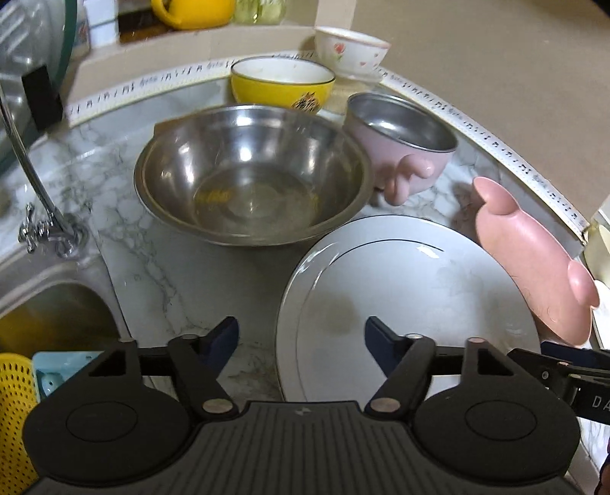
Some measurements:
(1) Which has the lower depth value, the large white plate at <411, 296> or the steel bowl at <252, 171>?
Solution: large white plate
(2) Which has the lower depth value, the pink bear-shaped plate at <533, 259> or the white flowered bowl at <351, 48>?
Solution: pink bear-shaped plate
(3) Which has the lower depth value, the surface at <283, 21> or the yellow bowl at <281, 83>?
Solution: yellow bowl at <281, 83>
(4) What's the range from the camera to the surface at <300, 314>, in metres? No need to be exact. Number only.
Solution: 0.17
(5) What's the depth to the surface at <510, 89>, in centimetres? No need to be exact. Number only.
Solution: 26
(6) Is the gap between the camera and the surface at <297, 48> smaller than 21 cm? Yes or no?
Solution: no
